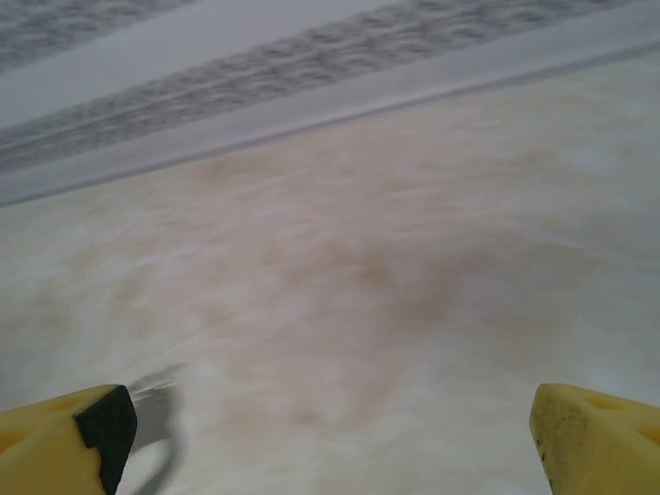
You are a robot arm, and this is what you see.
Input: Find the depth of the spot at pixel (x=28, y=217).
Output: ~63.4 cm
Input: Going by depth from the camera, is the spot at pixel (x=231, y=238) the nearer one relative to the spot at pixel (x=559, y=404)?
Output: nope
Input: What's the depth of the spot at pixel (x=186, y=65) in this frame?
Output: ~49.3 cm
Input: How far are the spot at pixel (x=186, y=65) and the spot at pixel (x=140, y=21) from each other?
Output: ~6.4 cm
